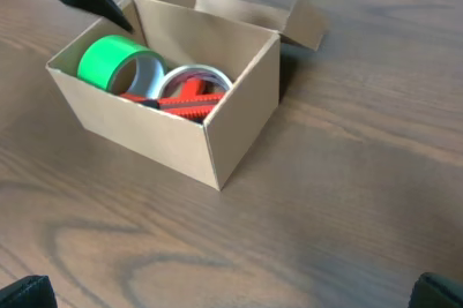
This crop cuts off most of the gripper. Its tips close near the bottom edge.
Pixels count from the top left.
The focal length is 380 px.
How far in front of the end effector tip, along its axis, is the white tape roll at pixel (203,72)?
A) 33.8cm B) 71.4cm C) 23.2cm D) 49.1cm
A)
What side-to-side motion aligns the claw with the white tape roll at pixel (203,72)?
A) right: 3.0cm B) left: 3.0cm
B)
